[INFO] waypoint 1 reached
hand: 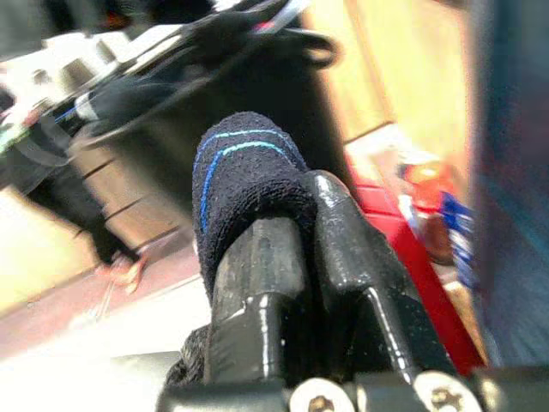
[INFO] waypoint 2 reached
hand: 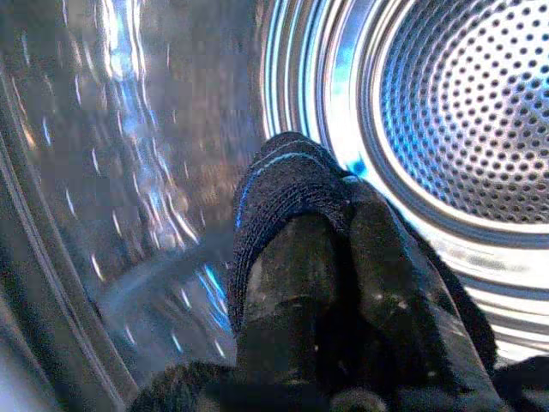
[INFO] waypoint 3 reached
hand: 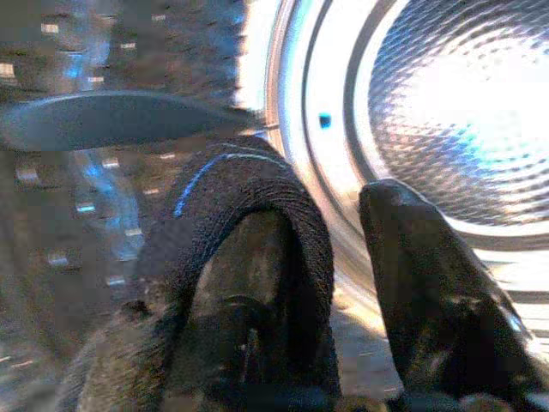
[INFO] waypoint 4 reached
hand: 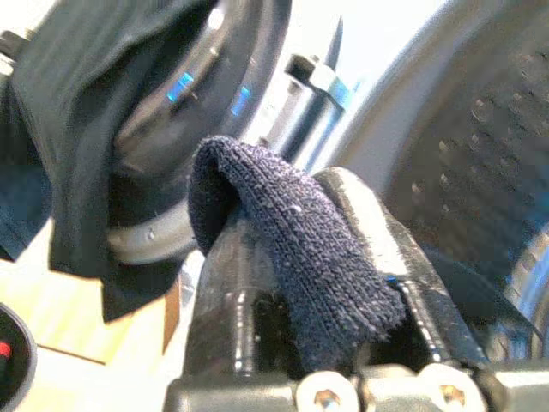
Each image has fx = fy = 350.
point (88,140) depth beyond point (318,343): 8.9 inches
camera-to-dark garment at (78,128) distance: 11.1 inches
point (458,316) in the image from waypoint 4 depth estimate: 2.4 inches
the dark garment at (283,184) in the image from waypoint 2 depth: 2.9 inches
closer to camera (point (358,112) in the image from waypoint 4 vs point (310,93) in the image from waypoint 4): Point (358,112) in the image from waypoint 4
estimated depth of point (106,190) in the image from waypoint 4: 11.7 inches
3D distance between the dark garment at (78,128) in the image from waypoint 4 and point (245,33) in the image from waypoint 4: 6.3 inches
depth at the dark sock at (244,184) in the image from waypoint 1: 2.6 inches
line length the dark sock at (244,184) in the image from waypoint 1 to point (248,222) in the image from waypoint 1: 0.3 inches
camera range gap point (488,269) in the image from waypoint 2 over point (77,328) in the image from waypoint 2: 7.1 inches
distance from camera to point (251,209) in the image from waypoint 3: 2.8 inches
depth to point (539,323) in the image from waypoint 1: 10.8 inches
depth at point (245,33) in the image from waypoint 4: 11.6 inches
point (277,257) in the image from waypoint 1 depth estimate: 2.3 inches
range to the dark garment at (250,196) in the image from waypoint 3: 2.9 inches
